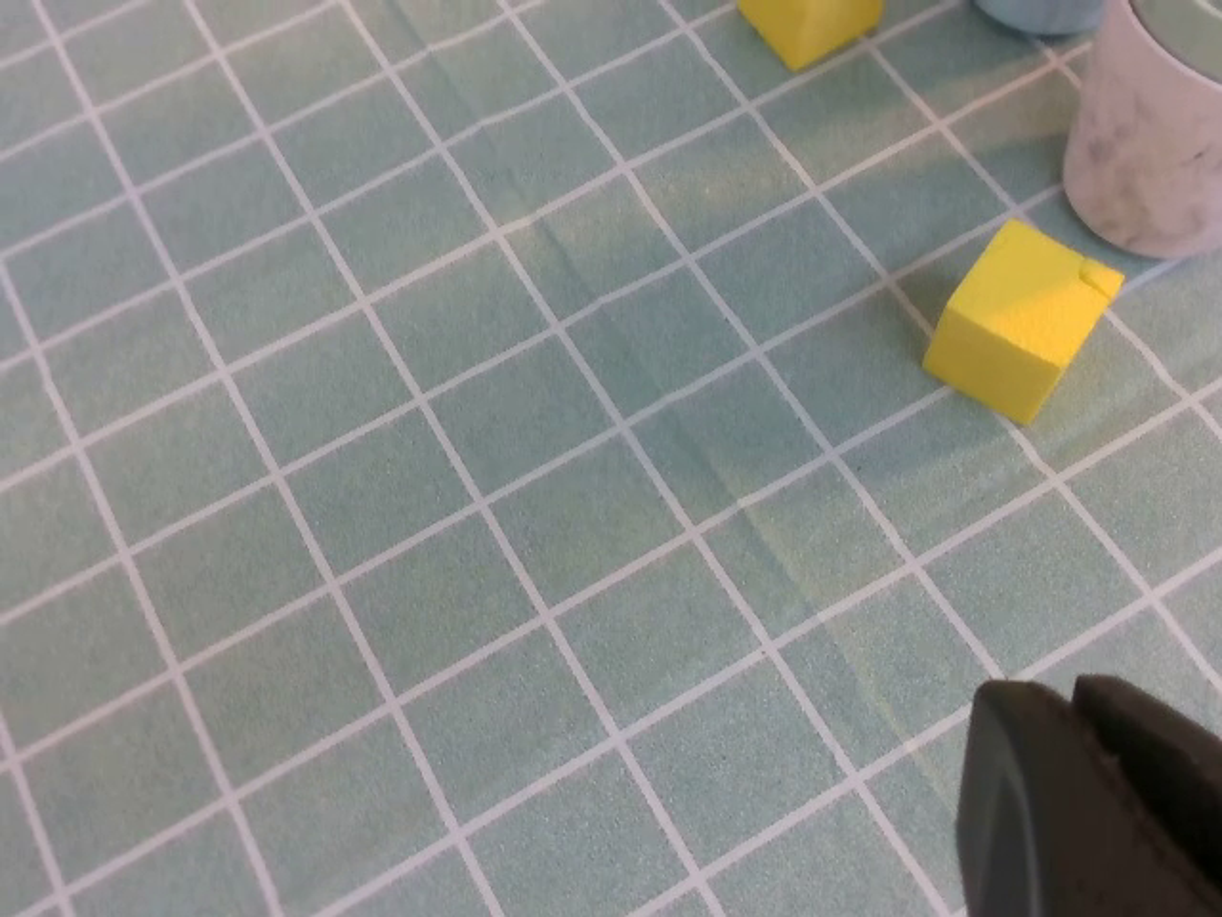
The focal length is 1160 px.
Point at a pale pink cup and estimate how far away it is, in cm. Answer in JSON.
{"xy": [1142, 157], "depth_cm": 31.6}
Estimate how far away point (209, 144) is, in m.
0.396
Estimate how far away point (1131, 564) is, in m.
0.320
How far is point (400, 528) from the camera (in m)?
0.334
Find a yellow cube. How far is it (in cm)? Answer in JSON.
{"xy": [1020, 316], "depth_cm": 31.3}
